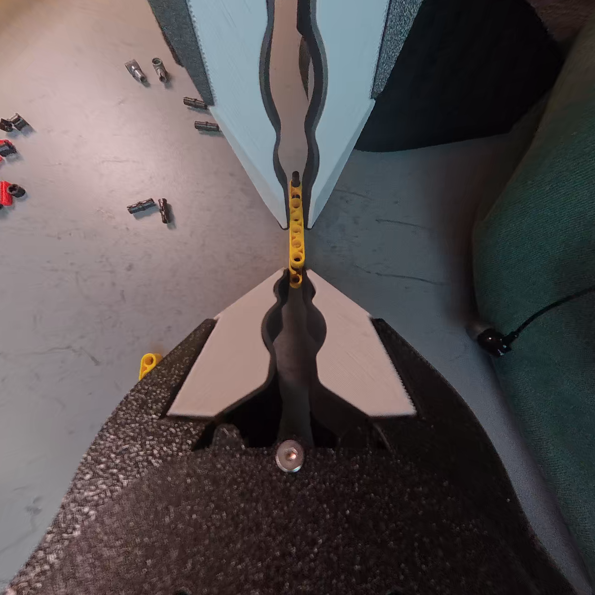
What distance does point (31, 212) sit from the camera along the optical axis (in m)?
0.159

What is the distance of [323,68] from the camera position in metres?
0.090

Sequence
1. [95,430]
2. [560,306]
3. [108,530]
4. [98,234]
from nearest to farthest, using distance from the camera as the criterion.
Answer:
[108,530], [560,306], [95,430], [98,234]

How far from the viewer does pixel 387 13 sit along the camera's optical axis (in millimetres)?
82

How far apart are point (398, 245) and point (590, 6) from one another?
26.2 cm

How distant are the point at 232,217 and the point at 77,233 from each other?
0.318ft

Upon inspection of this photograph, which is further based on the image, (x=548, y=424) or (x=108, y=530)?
(x=548, y=424)

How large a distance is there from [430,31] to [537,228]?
6.76 inches

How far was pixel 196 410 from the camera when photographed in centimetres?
6.4

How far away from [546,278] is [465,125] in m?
0.123

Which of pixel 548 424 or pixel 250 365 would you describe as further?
pixel 548 424

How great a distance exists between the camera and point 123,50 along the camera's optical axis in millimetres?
191

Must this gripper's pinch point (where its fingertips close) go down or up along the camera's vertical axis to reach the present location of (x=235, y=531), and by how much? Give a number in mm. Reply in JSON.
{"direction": "down", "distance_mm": 54}

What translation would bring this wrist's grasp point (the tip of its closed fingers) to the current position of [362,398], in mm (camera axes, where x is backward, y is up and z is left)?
(85, -42, -18)

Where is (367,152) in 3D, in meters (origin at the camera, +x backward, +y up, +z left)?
(-0.177, 0.103, -0.049)

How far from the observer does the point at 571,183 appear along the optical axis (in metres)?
0.097

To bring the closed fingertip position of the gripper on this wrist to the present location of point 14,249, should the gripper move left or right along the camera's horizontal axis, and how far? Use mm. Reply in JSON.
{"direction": "left", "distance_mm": 174}

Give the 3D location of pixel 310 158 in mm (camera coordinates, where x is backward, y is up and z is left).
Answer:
(-119, 66, -6)

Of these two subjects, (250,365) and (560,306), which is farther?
(560,306)

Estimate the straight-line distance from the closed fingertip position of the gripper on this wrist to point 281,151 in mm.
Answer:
92

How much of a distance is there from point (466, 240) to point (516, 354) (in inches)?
2.97

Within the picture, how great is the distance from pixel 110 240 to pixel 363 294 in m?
0.162

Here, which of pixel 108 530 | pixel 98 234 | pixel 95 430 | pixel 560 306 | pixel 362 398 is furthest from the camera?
pixel 98 234

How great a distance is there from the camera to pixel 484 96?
0.166 meters

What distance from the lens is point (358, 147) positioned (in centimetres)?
17.5

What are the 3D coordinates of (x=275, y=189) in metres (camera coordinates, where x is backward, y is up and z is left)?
(-0.119, 0.052, 0.010)

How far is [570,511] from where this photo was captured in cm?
11.9
